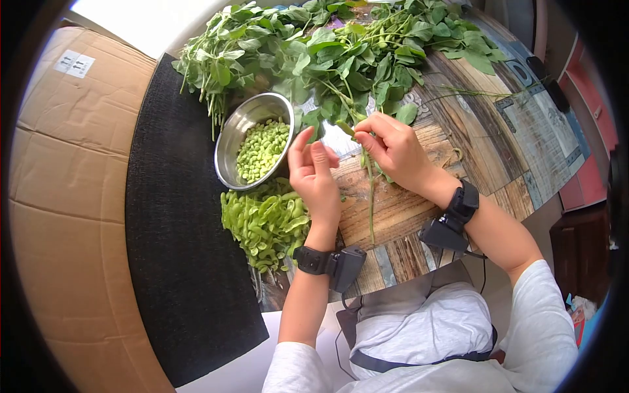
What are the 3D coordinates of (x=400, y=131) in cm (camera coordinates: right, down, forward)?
(9.2, -6.9, 20.1)

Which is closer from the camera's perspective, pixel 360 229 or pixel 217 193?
pixel 360 229

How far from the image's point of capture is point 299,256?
0.881ft

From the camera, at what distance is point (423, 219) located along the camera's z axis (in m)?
0.269

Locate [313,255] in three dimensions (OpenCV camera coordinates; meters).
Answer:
(-0.004, 0.080, 0.261)

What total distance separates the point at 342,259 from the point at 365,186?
4.78 inches

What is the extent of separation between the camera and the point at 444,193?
0.677 ft

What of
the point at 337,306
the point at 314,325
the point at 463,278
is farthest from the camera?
the point at 337,306

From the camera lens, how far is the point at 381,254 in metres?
0.286

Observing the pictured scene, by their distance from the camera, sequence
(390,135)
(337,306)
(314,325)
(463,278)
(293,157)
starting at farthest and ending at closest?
(337,306) → (463,278) → (314,325) → (293,157) → (390,135)

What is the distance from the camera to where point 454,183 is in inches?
8.11

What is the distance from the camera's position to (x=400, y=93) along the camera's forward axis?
304 mm

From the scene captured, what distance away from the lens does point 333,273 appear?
0.271m

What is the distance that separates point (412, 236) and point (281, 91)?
1.259 feet

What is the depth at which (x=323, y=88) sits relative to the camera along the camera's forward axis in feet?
1.171

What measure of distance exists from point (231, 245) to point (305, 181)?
218 millimetres

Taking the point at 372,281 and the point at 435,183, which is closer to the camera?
the point at 435,183

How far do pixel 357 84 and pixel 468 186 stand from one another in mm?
259

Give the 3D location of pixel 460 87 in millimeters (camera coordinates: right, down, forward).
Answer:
(269, -200, 265)

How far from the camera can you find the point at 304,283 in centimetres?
26.8

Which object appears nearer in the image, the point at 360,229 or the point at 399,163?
the point at 399,163

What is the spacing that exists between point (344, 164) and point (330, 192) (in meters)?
0.104

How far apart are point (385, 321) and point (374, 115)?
0.373 m
